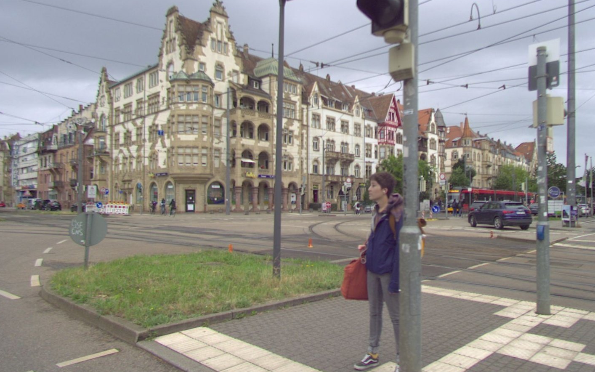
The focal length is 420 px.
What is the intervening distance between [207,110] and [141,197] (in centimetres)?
1281

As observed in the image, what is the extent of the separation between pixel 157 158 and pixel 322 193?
24.3 meters

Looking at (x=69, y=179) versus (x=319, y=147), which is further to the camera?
(x=69, y=179)

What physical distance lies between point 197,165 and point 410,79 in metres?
56.2

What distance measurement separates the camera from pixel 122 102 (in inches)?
2502

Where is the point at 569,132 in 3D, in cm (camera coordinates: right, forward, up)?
(1574, 2324, 299)

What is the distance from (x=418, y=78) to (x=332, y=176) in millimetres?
64277

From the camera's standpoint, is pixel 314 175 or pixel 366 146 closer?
pixel 314 175

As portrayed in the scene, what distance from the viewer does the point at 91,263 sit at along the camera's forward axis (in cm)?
1070

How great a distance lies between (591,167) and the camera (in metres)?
41.4

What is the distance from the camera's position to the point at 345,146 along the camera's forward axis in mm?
69955

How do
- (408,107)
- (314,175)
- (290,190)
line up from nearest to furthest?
(408,107)
(290,190)
(314,175)

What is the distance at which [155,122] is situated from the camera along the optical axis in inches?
2186

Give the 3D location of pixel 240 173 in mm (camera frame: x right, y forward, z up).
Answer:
(-6935, 52012, 1511)

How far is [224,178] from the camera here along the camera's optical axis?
52.8m

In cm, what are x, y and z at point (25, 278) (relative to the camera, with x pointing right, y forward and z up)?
(-530, 858, -177)

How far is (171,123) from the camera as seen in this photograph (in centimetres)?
5048

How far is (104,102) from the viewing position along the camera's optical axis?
68135 mm

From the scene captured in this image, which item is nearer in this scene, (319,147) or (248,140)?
(248,140)

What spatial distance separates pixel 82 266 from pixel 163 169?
147 feet

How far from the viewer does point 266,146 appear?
5501 cm

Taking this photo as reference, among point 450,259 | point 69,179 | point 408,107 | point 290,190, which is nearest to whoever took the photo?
point 408,107

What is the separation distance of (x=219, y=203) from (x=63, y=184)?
45.3 metres
